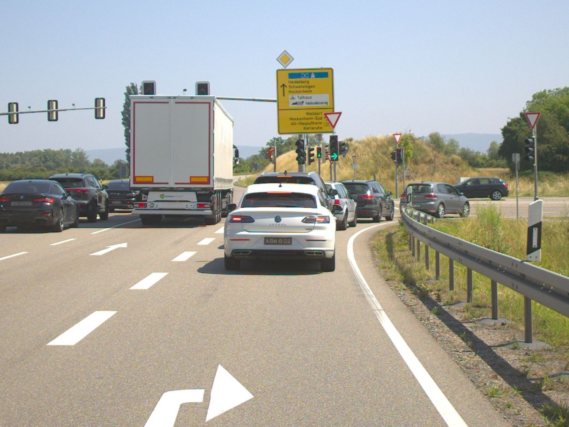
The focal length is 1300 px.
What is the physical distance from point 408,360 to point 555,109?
45.1 metres

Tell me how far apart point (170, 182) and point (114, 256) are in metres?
14.5

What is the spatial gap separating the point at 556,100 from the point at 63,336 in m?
44.4

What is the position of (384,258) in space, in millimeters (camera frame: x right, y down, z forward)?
(1912, 851, 24937)

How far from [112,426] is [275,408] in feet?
3.82

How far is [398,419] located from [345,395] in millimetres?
1019

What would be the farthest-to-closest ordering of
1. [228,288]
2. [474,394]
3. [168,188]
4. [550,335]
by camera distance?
[168,188] → [228,288] → [550,335] → [474,394]

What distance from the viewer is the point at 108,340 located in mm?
12152

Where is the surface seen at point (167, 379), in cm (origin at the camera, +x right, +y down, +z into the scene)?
(-87, 124, 974)

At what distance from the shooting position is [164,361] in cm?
1077

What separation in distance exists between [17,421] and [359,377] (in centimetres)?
293

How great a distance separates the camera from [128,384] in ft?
31.3

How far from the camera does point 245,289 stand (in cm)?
1783

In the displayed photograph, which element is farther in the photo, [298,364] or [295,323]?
[295,323]

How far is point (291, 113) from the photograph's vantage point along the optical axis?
6016 cm

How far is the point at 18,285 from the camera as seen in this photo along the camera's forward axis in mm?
18151

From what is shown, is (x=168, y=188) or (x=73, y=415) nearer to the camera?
(x=73, y=415)

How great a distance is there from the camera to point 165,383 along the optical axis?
957 centimetres

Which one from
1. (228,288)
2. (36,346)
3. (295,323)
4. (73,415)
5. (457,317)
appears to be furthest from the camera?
(228,288)

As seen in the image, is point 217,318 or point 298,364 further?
point 217,318

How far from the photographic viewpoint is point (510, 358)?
1140 centimetres

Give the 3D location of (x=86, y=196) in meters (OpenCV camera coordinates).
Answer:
(-6.53, -0.56, 42.90)

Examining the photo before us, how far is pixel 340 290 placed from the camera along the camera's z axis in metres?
17.9
